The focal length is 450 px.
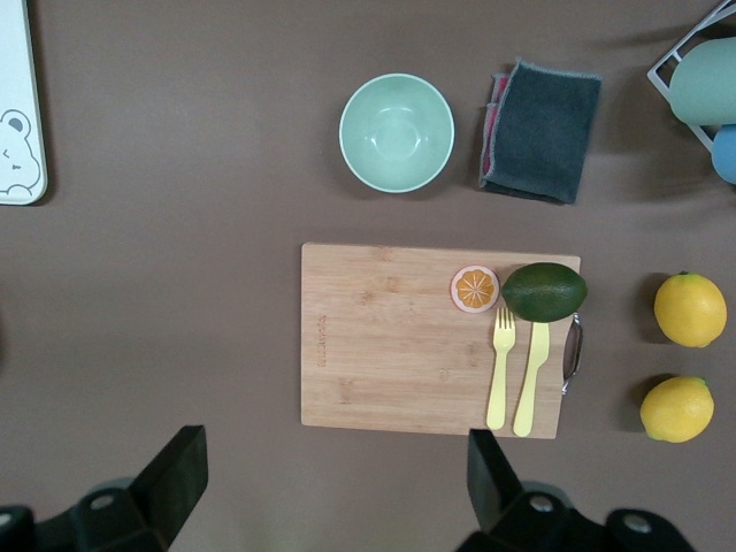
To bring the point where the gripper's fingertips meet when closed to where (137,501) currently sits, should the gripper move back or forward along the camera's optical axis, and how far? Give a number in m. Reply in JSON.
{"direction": "back", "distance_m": 0.052}

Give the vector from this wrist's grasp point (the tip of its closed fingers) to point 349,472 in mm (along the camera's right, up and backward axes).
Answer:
(-19, -203, -435)

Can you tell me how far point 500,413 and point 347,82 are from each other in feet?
1.44

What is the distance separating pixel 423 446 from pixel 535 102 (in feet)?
1.45

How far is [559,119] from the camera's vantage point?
488 millimetres

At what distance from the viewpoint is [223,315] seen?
56.7cm

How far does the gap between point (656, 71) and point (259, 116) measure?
445mm

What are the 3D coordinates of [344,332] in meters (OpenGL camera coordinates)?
(-0.033, -0.068, -0.551)

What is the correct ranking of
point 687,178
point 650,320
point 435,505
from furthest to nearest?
1. point 435,505
2. point 650,320
3. point 687,178

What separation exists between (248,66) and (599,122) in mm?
404

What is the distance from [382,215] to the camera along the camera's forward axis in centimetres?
53.2

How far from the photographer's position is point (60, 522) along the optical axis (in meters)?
0.10

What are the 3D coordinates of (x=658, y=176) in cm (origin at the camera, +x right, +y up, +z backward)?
(33.1, 11.7, -50.7)

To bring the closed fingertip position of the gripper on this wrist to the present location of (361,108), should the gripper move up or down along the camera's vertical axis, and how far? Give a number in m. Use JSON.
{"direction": "up", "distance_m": 0.241}

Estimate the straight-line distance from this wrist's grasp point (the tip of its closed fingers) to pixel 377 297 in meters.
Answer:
0.38

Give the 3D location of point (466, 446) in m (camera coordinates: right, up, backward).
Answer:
(0.125, -0.222, -0.582)

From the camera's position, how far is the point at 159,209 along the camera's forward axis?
0.55m

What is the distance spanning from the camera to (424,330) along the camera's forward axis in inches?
21.41

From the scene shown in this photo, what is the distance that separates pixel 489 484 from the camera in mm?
120

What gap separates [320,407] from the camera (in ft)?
1.88

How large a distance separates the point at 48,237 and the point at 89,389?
208mm

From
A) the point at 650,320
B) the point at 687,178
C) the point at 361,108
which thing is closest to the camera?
the point at 361,108

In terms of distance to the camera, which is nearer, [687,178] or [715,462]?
[687,178]

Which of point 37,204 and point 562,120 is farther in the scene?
point 37,204

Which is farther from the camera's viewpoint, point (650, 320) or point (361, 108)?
point (650, 320)

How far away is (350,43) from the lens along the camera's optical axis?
49.7 cm

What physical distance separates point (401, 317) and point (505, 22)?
0.35m
